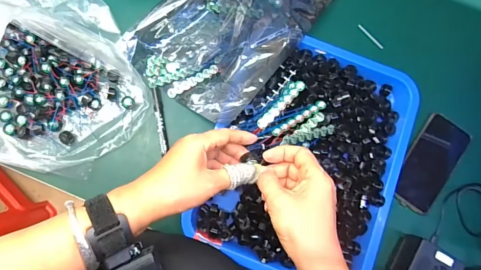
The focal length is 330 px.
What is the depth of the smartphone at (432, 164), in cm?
54.2
